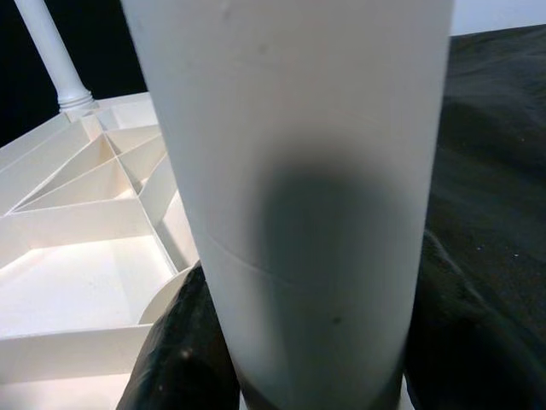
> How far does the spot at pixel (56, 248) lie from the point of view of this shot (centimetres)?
25 cm
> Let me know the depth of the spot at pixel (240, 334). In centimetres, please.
6 cm
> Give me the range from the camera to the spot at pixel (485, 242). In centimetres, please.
20 cm
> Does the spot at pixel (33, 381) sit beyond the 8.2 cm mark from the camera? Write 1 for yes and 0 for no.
1
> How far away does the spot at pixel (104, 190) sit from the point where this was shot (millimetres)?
292 mm
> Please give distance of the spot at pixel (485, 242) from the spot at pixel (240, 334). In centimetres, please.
19 cm
